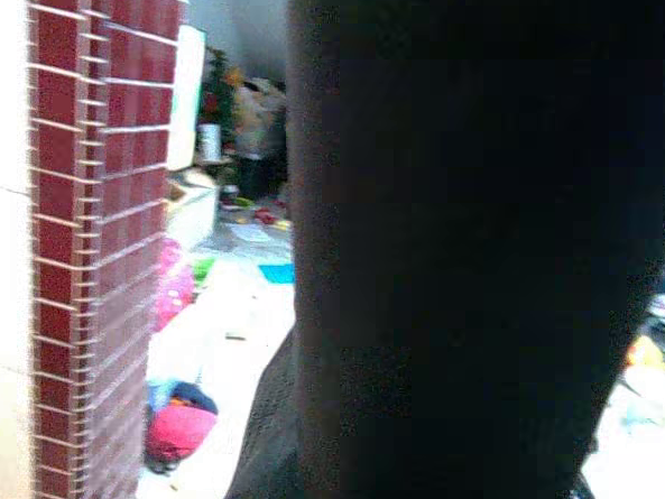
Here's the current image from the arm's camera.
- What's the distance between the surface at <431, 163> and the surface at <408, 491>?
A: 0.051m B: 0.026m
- A: 0.051m
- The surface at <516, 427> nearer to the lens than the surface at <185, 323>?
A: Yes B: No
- A: Yes
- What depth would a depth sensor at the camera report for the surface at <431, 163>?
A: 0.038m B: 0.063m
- B: 0.063m
